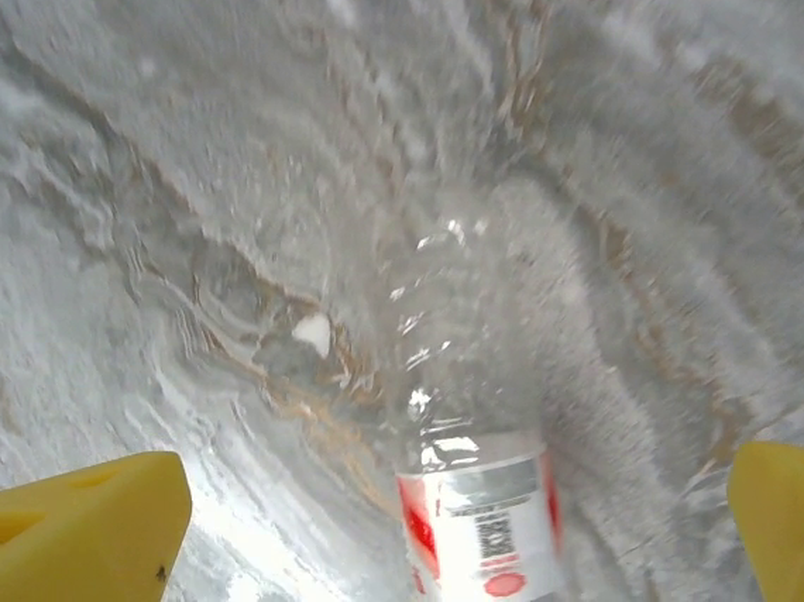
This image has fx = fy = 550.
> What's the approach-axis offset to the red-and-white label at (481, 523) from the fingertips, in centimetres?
6.5 centimetres.
